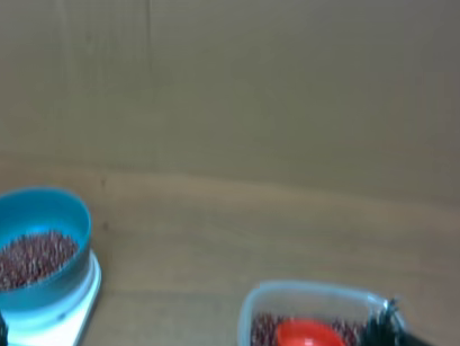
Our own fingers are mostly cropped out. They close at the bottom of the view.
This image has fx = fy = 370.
To bring the tool in line with the blue bowl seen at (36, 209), nudge it left.
To bring the tool in line with the white scale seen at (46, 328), nudge it left.
In the pointing direction, the distance still to close between the jaws and the white scale is 243 mm.
